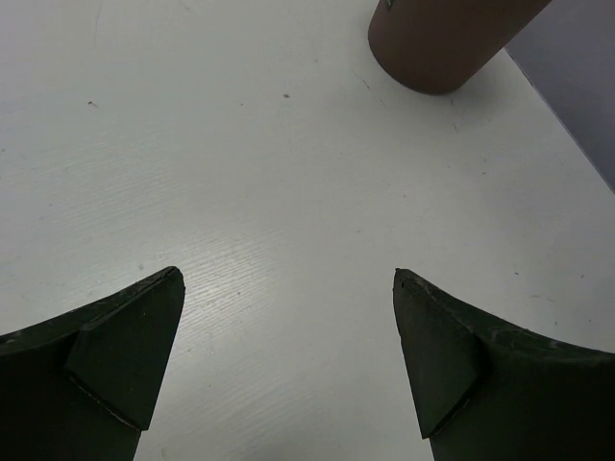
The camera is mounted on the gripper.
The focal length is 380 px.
<question>Locate the bare table and estimate the distance from the camera (cm).</question>
<answer>(241,173), 39.1 cm</answer>
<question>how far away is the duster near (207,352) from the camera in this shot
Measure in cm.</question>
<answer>Not in view.</answer>
